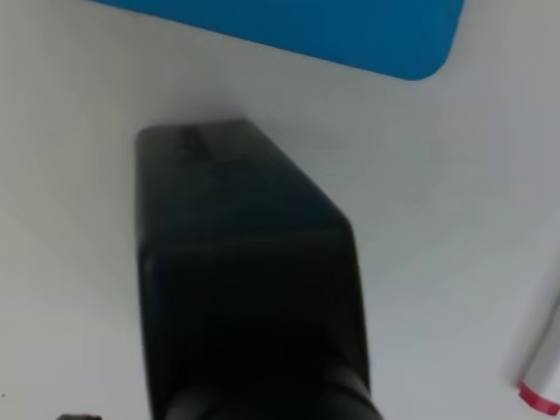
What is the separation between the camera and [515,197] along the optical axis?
23.6cm

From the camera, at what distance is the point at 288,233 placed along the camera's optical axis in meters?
0.118

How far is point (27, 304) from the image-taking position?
0.218 meters

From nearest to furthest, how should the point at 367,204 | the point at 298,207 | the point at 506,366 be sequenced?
the point at 298,207 < the point at 367,204 < the point at 506,366

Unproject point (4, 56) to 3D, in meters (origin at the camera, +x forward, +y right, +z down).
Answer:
(0.200, -0.068, -0.038)

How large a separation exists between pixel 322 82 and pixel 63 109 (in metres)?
0.069

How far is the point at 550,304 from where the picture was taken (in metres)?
0.248

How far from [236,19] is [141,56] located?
2.9 cm

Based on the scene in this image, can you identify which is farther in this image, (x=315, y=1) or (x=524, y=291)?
(x=524, y=291)

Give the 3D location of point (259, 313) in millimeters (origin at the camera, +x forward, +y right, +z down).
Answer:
(115, -3, 16)

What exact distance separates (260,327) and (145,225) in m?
0.027

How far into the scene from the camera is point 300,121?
0.218m

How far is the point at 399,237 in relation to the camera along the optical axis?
233 millimetres

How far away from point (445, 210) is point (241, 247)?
0.425 feet

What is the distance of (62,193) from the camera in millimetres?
211

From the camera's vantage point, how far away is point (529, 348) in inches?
9.90

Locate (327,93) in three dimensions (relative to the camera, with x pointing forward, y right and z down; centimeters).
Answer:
(21.7, 1.3, -3.3)

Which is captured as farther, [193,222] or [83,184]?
[83,184]

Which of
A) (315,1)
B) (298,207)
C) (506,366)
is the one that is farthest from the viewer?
(506,366)

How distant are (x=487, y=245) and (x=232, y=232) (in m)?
0.141

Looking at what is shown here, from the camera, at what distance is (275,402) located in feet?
0.331

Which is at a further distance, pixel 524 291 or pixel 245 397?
pixel 524 291

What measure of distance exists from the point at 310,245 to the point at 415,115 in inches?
4.57
